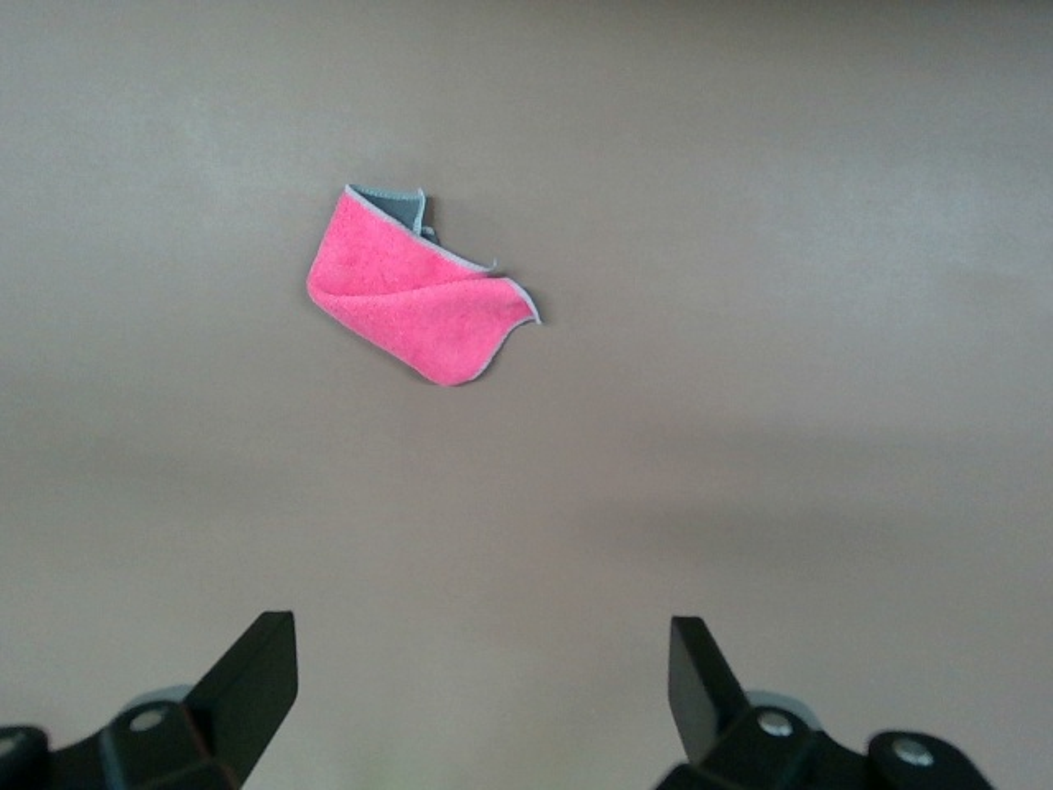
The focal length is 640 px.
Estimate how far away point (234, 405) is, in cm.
57.5
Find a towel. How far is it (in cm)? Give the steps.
Pixel: (422, 303)
Opposite edges: (334, 214), (488, 363)
Apparent span = sqrt((488 - 334)^2 + (363 - 214)^2) = 214 px
True span: about 17.7 cm
Depth = focal length * true span / apparent span = 640 * 17.7 / 214 = 52.9 cm
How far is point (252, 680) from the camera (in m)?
0.13
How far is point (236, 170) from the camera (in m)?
0.54
